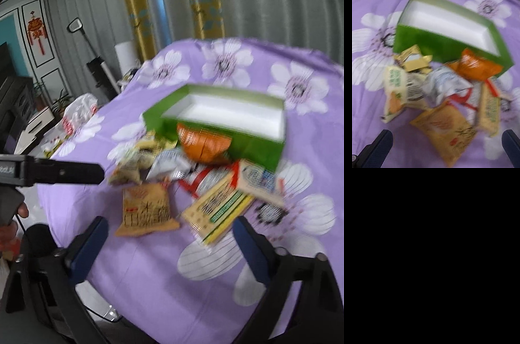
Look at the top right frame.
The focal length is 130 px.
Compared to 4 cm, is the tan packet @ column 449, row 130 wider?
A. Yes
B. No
A
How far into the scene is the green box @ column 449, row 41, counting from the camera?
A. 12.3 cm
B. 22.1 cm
B
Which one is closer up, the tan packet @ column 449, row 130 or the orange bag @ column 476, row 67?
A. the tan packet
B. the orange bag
A
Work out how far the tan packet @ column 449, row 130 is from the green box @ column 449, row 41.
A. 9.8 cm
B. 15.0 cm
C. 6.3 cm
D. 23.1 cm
B
